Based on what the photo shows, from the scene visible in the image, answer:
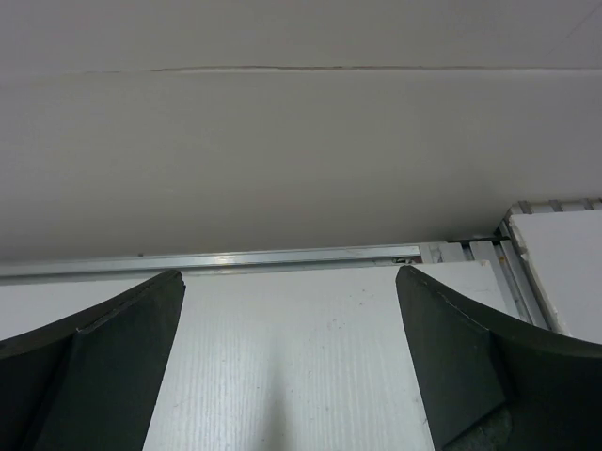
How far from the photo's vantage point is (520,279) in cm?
30.2

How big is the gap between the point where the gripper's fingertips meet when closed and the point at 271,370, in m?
0.14

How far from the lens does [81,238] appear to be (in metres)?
0.35

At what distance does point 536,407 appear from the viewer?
61 mm

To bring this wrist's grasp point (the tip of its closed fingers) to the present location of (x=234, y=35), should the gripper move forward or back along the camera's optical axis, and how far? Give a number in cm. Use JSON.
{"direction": "forward", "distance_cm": 5.4}

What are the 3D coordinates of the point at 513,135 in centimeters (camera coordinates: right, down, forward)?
(16.0, -7.0, 28.1)

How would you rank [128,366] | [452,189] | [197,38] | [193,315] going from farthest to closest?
[452,189] → [193,315] → [197,38] → [128,366]

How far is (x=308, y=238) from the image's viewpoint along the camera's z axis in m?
0.37

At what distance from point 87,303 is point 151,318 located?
8.55 inches

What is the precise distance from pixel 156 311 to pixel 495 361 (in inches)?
3.89

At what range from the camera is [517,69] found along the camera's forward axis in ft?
0.77

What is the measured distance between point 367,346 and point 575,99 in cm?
22.7

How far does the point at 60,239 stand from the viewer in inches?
13.69

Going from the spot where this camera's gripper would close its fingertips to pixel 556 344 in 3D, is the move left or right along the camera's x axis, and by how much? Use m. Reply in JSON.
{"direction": "right", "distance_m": 0.054}

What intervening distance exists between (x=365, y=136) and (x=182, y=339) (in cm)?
20.3

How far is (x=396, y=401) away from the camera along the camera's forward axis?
0.25 m

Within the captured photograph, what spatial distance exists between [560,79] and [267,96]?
19.1 centimetres

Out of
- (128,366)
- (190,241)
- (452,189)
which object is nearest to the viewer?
(128,366)

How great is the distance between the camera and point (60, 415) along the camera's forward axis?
0.07 metres

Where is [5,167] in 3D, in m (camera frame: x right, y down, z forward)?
(-0.221, -0.045, 0.272)

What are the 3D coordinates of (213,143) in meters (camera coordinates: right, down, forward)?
(-0.065, -0.061, 0.267)

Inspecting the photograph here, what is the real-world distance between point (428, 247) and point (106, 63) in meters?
0.28

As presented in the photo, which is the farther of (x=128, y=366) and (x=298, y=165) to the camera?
(x=298, y=165)

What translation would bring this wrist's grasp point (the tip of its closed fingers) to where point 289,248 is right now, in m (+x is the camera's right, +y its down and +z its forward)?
(-0.009, 0.002, 0.232)

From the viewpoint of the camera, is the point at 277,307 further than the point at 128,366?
Yes

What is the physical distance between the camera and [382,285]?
0.30m

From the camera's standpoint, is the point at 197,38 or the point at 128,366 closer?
the point at 128,366
